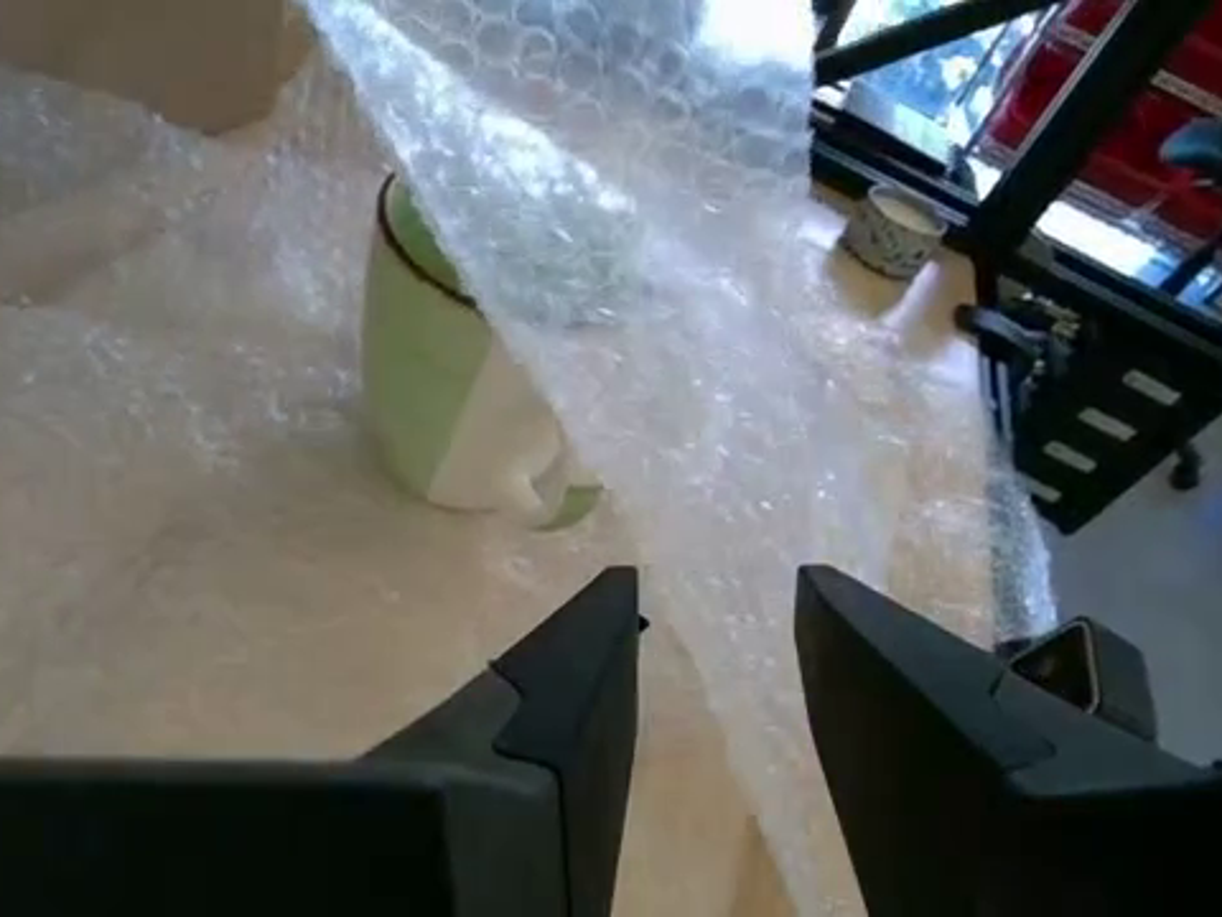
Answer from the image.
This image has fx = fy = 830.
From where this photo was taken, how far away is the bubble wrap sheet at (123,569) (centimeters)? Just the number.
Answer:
25.1
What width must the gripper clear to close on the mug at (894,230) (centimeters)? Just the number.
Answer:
5.7
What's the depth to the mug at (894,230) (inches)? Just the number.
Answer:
21.8
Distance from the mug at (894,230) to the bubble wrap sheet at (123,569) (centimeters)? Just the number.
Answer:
49.2
